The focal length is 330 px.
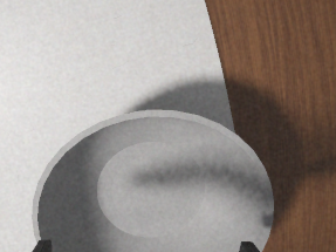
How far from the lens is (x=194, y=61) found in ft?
0.602

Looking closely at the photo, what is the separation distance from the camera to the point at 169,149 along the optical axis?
19.2cm

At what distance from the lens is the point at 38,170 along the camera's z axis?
0.193 meters

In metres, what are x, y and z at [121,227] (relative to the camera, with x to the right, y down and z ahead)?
(-0.029, 0.065, 0.204)

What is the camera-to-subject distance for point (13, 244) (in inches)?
8.17

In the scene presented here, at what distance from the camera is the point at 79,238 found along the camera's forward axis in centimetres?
18.5

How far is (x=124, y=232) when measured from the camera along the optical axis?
0.672ft

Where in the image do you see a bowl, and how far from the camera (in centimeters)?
(152, 210), 20.3 centimeters

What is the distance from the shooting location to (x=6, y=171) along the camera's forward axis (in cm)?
19.1

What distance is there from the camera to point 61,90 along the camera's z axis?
181mm
